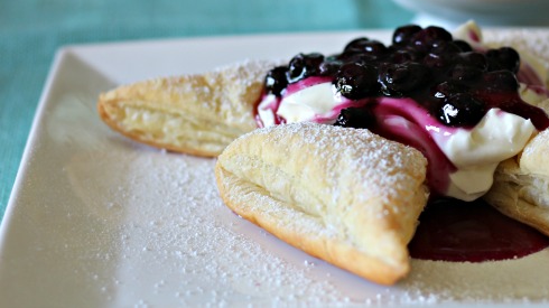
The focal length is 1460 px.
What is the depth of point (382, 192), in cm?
43.8
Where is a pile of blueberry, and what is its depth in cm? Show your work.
Position in the image: (416, 76)
Opposite edges: (272, 70), (546, 117)
Size in pixels = sqrt((546 - 272)^2 + (117 - 70)^2) = 278 px
Real size: about 9.1 cm
Distance from the camera = focal length * real size / size in pixels = 1460 * 9.1 / 278 = 47.8 cm
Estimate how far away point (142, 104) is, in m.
0.510
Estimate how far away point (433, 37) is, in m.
0.498
